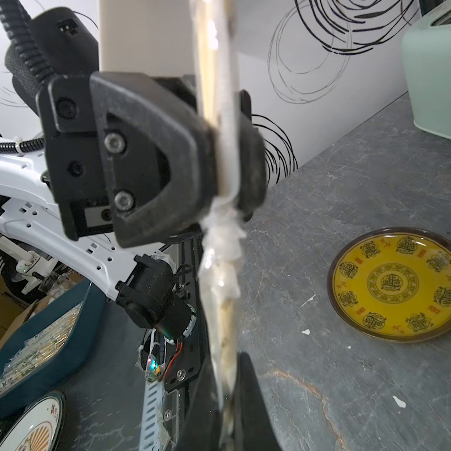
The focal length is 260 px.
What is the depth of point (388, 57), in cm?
62.6
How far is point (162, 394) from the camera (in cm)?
40.6
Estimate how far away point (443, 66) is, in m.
0.353
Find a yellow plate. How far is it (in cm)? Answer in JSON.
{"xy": [401, 278], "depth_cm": 32.0}
